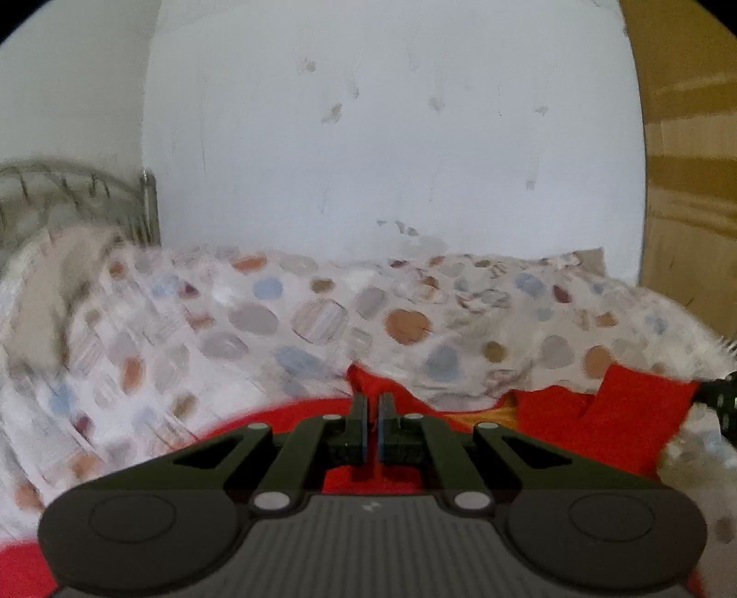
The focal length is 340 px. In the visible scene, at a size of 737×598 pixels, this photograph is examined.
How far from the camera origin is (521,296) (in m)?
0.508

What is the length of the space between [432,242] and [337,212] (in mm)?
395

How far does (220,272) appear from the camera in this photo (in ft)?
1.825

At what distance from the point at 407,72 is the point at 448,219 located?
2.082ft

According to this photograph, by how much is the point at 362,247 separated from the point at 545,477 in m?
1.338

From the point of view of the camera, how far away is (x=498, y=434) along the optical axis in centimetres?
8.9

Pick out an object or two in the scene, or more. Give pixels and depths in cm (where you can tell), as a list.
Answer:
- beige pillow (51, 295)
- metal headboard (69, 193)
- spotted duvet (323, 318): 49.7 cm
- wooden panel (691, 184)
- white wall (392, 138): 119.4 cm
- small red garment (613, 428)

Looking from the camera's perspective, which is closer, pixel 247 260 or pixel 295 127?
pixel 247 260

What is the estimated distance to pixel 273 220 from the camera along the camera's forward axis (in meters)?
1.356

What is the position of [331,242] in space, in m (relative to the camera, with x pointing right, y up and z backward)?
(-0.165, 0.317, -1.365)

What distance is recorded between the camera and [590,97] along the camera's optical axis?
100.1cm

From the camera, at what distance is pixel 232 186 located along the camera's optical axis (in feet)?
4.324

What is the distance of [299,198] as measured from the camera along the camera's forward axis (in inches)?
51.67

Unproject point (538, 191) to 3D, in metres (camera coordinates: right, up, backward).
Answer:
(0.669, 0.518, -1.194)

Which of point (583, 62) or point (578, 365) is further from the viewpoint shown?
point (583, 62)

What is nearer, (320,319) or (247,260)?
(320,319)

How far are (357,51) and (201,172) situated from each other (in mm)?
861

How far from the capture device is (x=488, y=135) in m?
1.143
